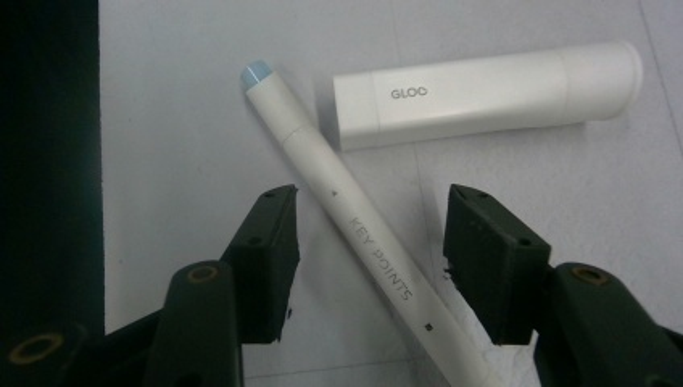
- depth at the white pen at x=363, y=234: 4.1 inches
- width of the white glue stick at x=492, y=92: 0.9 inches
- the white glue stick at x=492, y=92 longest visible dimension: 3.5 inches
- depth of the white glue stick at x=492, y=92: 4.0 inches
